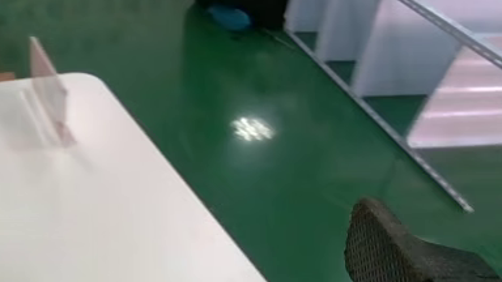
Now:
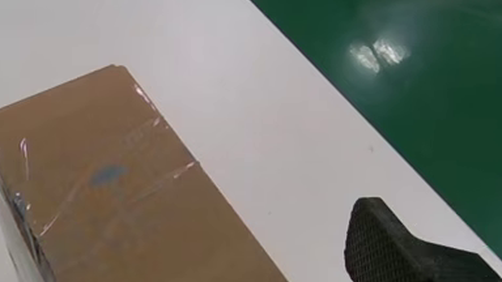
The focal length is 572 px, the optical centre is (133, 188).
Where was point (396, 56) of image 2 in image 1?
out of view
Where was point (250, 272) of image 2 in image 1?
out of view
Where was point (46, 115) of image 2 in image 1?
out of view
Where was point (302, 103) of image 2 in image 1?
out of view
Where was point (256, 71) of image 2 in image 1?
out of view
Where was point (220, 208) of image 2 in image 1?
out of view
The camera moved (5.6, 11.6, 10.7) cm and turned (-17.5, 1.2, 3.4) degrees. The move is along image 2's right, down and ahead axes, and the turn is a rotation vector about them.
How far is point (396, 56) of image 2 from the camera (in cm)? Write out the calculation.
In image 1: out of view, so can't triangulate
Depth ~ 144.8 cm
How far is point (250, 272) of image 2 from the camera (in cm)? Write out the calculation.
In image 1: out of view, so can't triangulate
Depth ~ 13.9 cm
